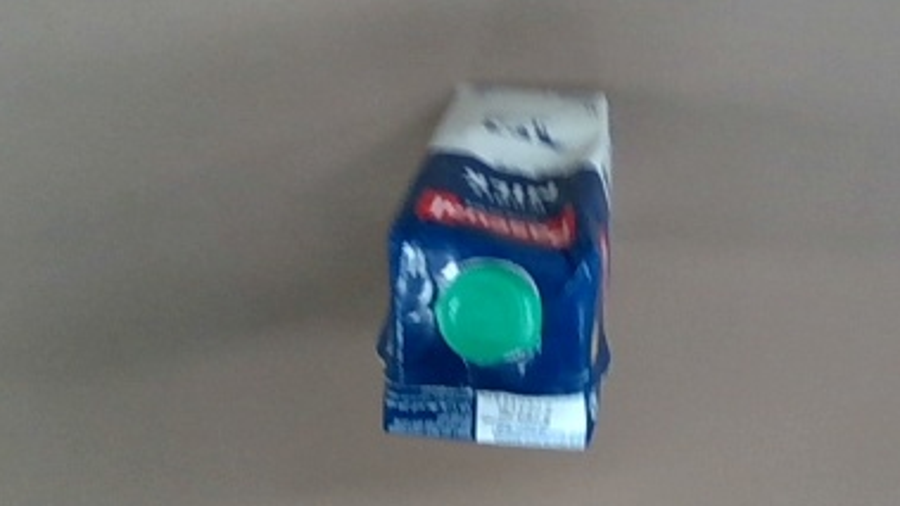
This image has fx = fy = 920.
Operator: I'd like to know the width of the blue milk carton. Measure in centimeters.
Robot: Roughly 7.1 cm.
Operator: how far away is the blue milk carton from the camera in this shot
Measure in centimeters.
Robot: 29.4 cm, roughly.
